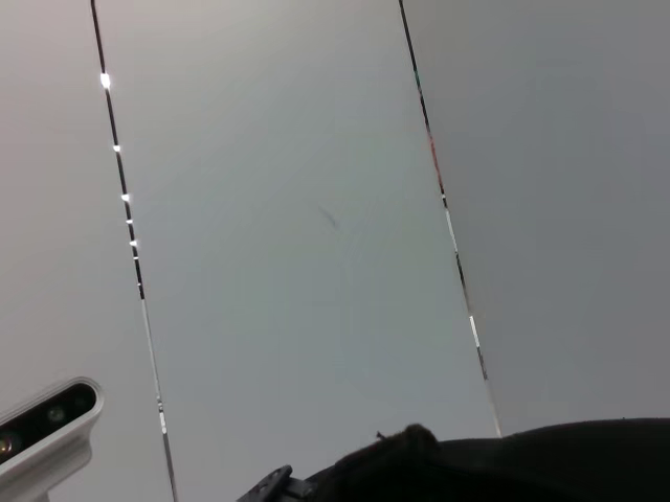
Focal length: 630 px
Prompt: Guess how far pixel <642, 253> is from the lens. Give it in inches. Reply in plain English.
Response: Close to 21.9 in.

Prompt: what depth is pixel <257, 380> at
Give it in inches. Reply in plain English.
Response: Maybe 28.9 in.

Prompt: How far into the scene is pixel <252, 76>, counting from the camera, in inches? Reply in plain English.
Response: About 31.3 in from the camera.

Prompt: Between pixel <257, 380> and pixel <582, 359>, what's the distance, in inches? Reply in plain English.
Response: Roughly 13.9 in in a straight line.

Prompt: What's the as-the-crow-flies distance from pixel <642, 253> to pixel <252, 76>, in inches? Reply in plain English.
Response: Around 19.4 in.

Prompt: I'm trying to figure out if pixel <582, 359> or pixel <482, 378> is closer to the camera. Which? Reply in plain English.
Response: Pixel <582, 359> is closest.

